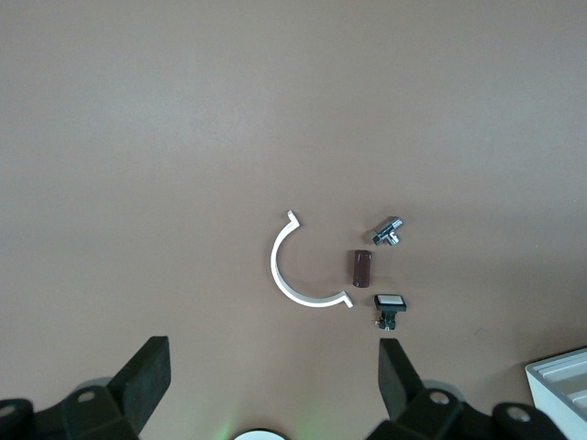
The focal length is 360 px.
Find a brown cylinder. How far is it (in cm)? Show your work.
Position in the image: (361, 277)
Opposite edges: (361, 287), (363, 250)
Apparent size = sqrt((363 - 361)^2 + (287 - 250)^2) = 37 px
Actual size ≈ 6.5 cm
Depth = focal length * actual size / apparent size = 360 * 6.5 / 37 = 63.2 cm
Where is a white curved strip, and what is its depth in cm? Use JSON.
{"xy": [296, 297], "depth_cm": 63.1}
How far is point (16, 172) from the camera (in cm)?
61.8
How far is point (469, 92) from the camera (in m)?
0.574
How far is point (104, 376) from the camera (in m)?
0.693
